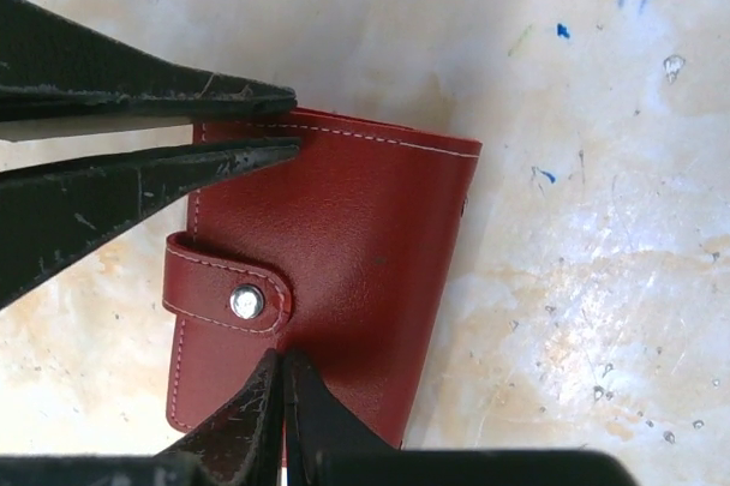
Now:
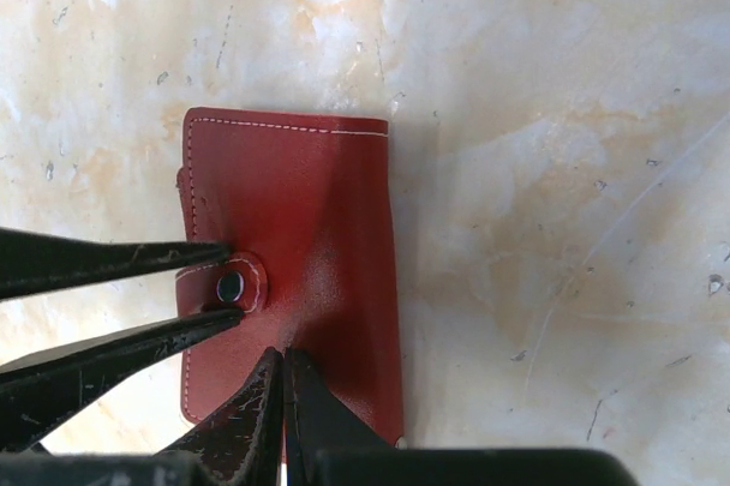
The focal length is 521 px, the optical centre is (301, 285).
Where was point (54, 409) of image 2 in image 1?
moved
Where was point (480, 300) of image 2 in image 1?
[427, 412]
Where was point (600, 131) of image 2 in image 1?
[511, 285]
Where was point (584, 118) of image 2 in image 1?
[498, 274]
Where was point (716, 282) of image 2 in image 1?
[598, 391]
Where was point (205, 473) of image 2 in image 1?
on the gripper
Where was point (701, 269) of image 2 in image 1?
[588, 382]
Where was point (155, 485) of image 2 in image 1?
on the gripper
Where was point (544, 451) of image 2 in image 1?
on the gripper
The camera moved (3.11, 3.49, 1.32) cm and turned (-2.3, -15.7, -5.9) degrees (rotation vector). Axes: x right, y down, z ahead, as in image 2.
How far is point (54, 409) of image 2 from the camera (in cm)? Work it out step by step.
In image 1: it moved, so can't triangulate
Estimated depth ≈ 11.0 cm
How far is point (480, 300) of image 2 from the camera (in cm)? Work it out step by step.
In image 1: (427, 412)
Lens distortion: small
Without the rotation = (427, 412) rotated by (2.3, 15.7, 5.9) degrees = (576, 424)
Disparity in y = 424 - 300 = 124 px
Pixels from centre = 424 - 285 = 139 px
Depth = (focal length × move down - pixels from centre × move ahead) / disparity = (521 × 3.49 - 139 × 1.32) / 124 = (1818.29 - 183.48) / 124 = 1634.81 / 124 = 13.2 cm
